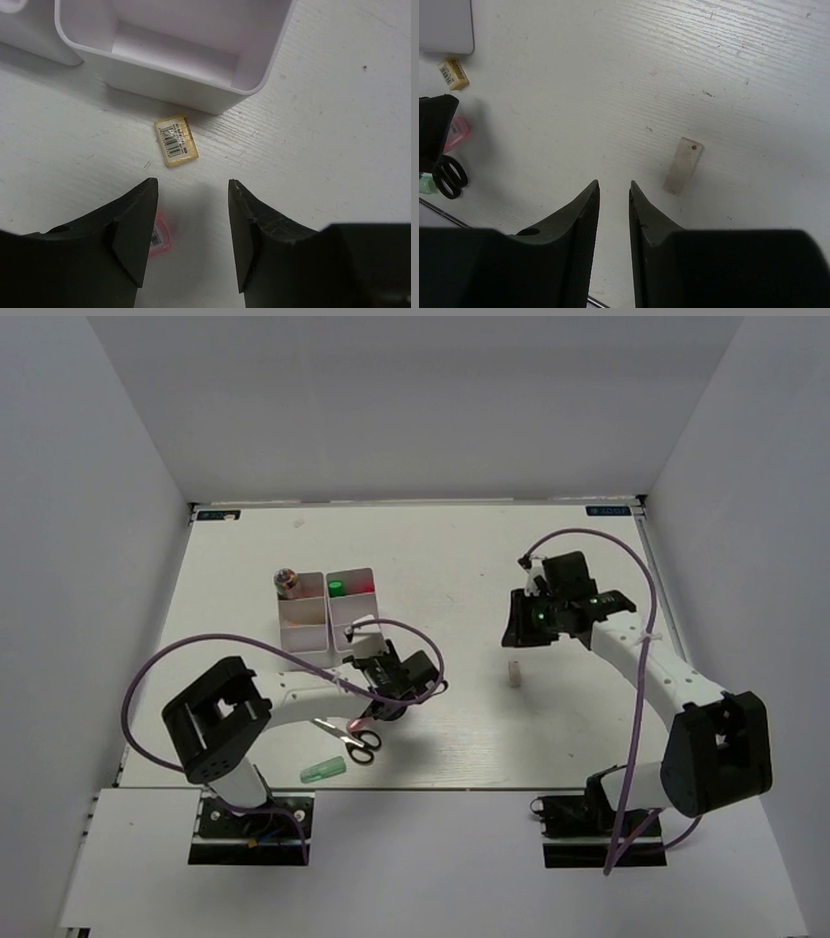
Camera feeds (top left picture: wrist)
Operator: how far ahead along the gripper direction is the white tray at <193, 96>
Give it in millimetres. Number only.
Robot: 38
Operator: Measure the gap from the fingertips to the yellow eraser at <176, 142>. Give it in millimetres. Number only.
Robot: 35
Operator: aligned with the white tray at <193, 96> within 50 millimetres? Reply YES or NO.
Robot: YES
